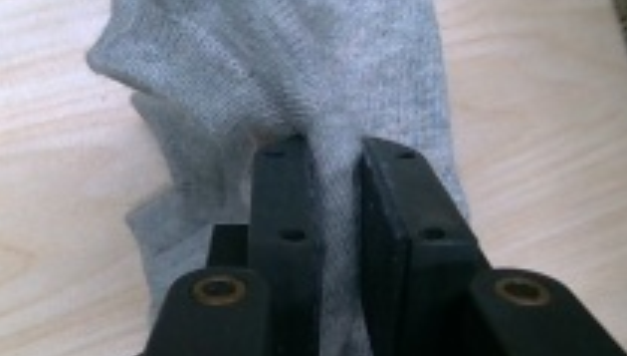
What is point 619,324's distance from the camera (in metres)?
0.188

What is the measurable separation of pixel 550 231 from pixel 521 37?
58 mm

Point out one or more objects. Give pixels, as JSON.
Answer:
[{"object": "grey sock", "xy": [300, 16]}]

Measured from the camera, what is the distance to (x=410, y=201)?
88 millimetres

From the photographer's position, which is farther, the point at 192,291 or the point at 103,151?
the point at 103,151

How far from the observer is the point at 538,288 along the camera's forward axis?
0.254 ft

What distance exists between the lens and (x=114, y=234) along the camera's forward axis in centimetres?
17.9

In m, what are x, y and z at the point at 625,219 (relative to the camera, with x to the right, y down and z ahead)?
(0.091, 0.012, 0.191)

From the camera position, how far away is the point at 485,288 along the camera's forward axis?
0.252ft

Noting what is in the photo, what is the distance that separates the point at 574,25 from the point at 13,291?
17.9cm

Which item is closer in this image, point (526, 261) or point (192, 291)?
point (192, 291)

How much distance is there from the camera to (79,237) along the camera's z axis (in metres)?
0.179

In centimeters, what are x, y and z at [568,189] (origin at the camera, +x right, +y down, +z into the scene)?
(7.4, 0.4, 19.1)

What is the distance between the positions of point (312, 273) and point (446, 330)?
0.72 inches

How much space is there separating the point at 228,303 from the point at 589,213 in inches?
5.84

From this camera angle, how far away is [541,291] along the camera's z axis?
7.7 cm

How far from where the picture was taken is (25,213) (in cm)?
17.8

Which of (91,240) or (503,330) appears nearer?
(503,330)
